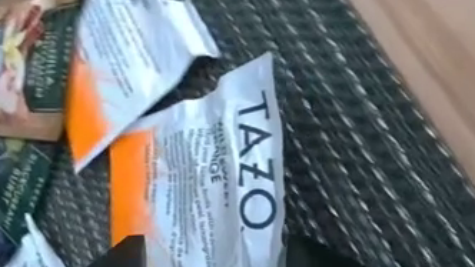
Looking down the gripper's axis, the fingertips are behind the white-and-orange TAZO sachet at (206, 214) by 0.031 m.
The side-to-side move that centers the gripper on the white-and-orange TAZO sachet at (206, 214) is 0.003 m to the left.
